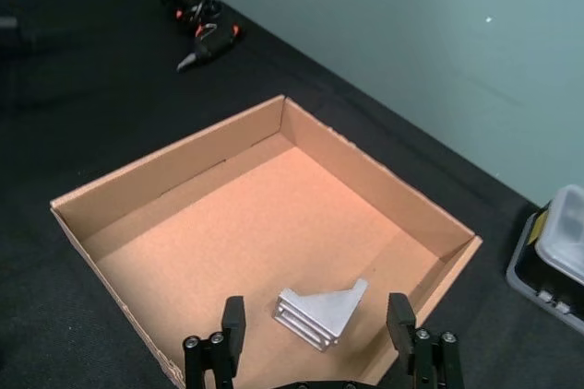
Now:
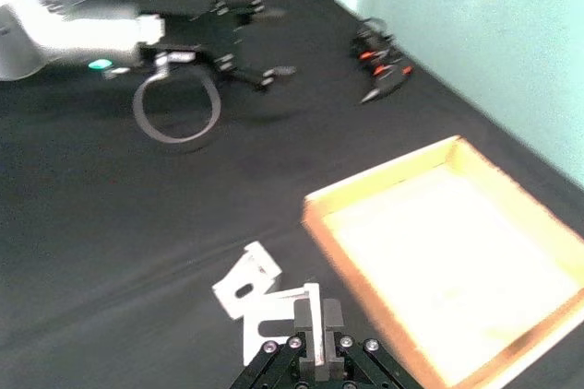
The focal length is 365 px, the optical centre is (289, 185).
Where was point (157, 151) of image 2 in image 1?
out of view
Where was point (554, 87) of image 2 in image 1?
[407, 42]
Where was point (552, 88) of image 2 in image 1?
[404, 44]
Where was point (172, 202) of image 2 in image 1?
out of view
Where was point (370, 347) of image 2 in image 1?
on the gripper
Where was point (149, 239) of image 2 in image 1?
out of view
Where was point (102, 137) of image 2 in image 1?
out of view
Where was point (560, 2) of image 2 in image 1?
out of view
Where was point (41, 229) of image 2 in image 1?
out of view
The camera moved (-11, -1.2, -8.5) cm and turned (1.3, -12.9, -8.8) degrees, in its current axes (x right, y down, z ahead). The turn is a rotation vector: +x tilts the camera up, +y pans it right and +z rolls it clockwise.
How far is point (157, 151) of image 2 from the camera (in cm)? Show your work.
Match in image 1: out of view, so can't triangulate
Depth ≈ 40.4 cm
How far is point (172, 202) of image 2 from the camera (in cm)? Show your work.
Match in image 1: out of view, so can't triangulate
Depth ≈ 36.1 cm
